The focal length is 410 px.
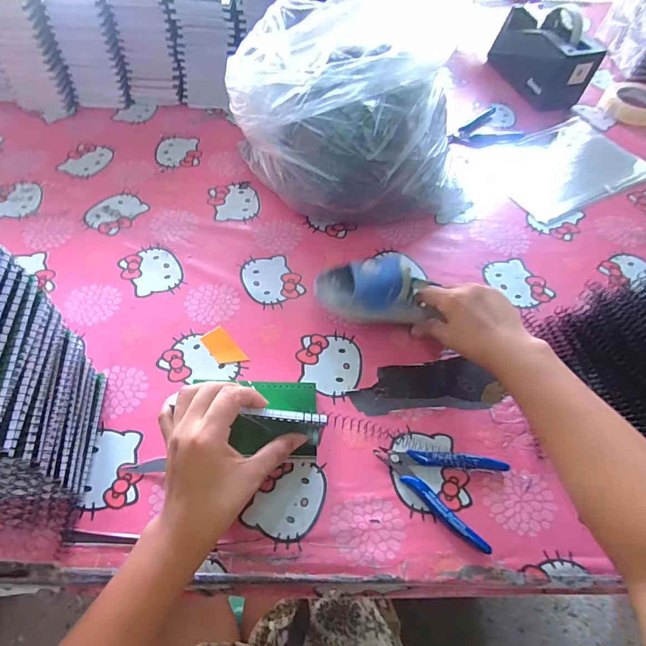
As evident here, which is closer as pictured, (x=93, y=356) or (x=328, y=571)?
(x=328, y=571)

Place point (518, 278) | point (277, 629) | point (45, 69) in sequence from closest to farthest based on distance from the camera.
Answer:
1. point (277, 629)
2. point (518, 278)
3. point (45, 69)

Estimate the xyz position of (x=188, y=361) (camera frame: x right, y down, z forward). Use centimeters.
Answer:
(-15.5, 4.5, 45.5)

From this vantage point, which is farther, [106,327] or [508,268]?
[508,268]

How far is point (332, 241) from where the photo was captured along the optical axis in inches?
22.91

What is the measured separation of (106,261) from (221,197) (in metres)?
0.19

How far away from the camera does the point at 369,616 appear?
0.48 metres

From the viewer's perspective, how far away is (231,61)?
51.4 centimetres

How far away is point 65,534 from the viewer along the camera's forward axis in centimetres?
33.1

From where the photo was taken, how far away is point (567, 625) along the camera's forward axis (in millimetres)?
1038

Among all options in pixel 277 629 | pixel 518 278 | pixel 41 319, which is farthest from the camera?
pixel 518 278

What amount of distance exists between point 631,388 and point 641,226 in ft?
1.06

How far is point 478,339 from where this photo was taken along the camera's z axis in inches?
15.96

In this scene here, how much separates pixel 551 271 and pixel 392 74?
32.3 cm

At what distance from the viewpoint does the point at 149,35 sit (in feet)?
2.16

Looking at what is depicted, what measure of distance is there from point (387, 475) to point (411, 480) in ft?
0.07

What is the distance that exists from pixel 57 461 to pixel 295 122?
17.39 inches

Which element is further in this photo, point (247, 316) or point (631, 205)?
point (631, 205)

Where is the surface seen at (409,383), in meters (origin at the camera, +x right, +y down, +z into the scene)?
(0.095, 0.069, 0.466)

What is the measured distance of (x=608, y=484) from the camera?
12.44 inches

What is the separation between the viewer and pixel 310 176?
529mm

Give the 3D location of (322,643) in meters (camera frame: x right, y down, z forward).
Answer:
(-0.001, 0.359, 0.433)

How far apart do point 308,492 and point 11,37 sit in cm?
80.1
